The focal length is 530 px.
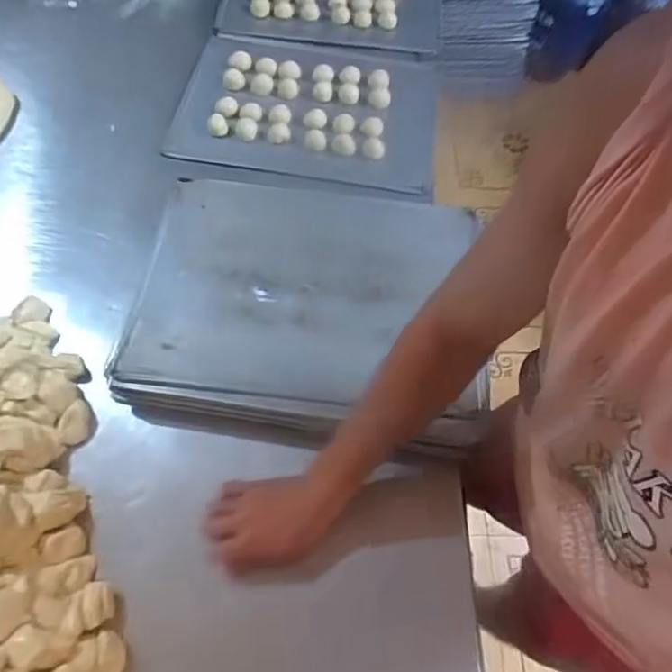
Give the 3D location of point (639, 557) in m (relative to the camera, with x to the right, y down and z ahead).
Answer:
(0.201, 0.146, 0.352)

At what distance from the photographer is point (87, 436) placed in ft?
2.164

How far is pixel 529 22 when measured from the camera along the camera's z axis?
6.540 ft

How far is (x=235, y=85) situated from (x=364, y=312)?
21.88 inches

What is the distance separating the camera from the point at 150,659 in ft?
1.840

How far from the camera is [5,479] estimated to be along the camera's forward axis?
0.596 m

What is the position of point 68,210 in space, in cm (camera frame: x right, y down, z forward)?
(-41.5, -19.4, 82.3)

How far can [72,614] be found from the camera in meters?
0.534

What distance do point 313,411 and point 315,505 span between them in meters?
0.109

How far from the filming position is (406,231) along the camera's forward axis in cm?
78.3

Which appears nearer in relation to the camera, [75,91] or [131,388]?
[131,388]

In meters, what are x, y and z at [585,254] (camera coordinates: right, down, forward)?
(0.137, -0.045, 0.293)

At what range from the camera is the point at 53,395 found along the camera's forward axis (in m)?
0.646

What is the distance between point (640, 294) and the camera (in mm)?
272

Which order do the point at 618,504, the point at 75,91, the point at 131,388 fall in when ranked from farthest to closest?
the point at 75,91 → the point at 131,388 → the point at 618,504

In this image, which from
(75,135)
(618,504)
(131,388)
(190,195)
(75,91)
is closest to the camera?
(618,504)

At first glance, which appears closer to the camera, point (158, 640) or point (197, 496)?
point (158, 640)

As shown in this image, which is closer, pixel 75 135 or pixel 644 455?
pixel 644 455

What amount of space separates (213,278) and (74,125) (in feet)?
1.527

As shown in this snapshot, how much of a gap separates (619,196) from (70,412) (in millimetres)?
625

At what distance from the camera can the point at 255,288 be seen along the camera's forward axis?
0.717 m

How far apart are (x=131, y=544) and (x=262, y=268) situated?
380 mm

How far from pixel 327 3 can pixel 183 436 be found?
93.7 centimetres
